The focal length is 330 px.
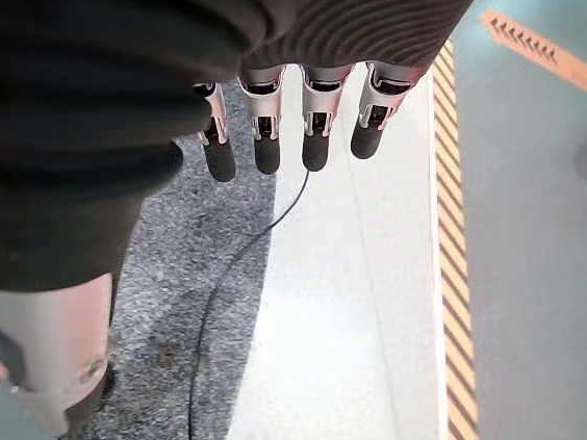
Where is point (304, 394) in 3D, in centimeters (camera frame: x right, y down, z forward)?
(2.0, 31.4, 57.8)

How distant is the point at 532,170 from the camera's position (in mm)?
1098

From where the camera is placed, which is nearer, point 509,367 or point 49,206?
point 49,206

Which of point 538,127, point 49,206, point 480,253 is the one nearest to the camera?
point 49,206

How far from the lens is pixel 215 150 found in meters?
0.17

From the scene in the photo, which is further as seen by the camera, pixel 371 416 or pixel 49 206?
pixel 371 416

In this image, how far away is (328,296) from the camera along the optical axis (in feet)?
2.18

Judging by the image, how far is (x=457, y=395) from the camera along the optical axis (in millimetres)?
722

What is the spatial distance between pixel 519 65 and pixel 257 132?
1.51 meters

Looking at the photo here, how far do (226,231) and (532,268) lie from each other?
87.7 cm

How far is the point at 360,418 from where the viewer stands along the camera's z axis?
1.999ft

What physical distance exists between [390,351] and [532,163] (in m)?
0.85

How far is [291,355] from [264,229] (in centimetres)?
24.1

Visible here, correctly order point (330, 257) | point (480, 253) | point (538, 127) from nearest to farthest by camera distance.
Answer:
point (330, 257) < point (480, 253) < point (538, 127)

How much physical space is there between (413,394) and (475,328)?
0.834 feet

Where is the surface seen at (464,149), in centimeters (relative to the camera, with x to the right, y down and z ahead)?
(51.2, -21.0, 101.6)

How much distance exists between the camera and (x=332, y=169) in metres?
0.77

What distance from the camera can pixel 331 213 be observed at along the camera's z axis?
73.2cm

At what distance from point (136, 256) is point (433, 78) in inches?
39.83

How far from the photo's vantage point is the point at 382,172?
0.84m

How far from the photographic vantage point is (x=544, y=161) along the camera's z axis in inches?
44.82

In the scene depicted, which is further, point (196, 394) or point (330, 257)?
point (330, 257)

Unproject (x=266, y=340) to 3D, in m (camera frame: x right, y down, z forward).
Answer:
(-0.047, 0.217, 0.579)
